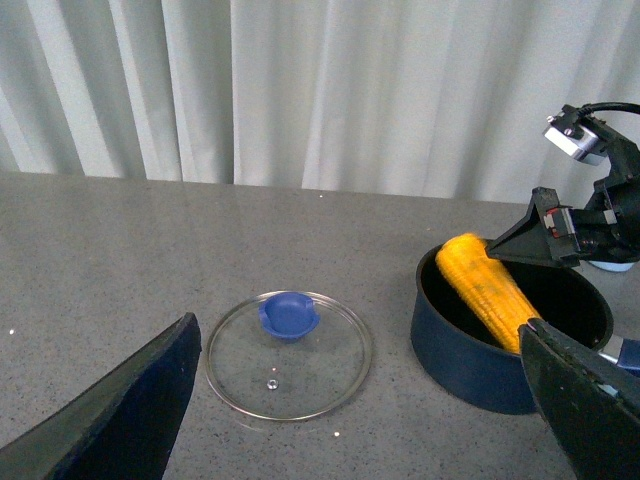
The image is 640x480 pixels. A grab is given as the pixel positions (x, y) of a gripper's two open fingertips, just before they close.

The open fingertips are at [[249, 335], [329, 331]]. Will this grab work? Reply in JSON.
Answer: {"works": true}

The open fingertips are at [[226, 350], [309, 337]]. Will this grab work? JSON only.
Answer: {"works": false, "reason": "finger_hits_object"}

